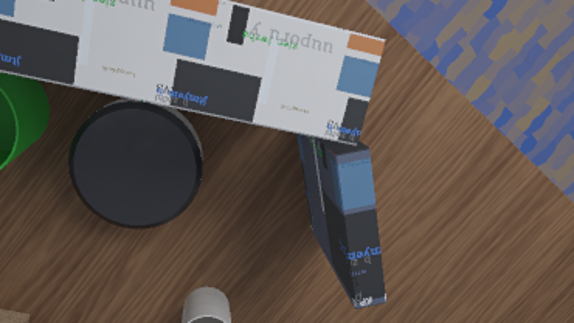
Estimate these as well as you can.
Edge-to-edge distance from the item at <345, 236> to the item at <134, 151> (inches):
3
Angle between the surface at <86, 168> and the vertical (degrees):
90
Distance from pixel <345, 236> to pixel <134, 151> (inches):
6
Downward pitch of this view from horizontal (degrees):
75
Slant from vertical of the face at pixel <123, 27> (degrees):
90
